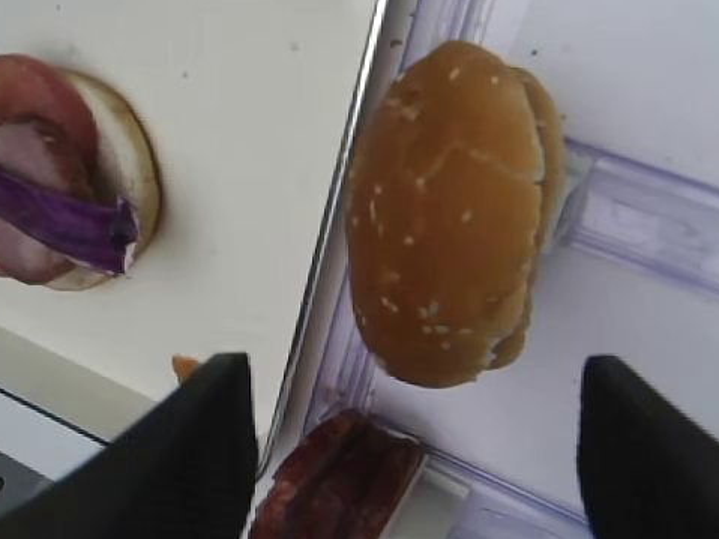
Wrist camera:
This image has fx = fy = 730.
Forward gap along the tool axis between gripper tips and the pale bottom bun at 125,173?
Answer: 16.6 cm
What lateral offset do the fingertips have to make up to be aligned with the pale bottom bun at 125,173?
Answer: left: 11.0 cm
